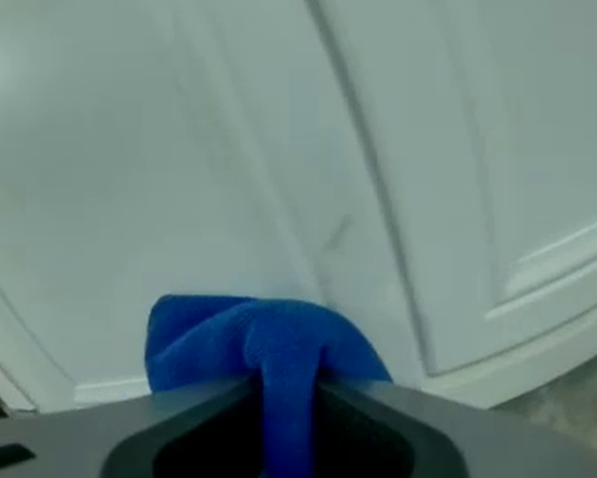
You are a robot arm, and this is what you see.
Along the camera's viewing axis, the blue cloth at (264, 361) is 10cm out.
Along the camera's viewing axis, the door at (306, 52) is 8cm out.
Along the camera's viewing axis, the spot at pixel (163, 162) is 10cm out.
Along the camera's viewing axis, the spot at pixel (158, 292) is 13cm out.
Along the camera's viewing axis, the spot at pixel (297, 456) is 9cm out.
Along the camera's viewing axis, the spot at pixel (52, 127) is 9cm out.
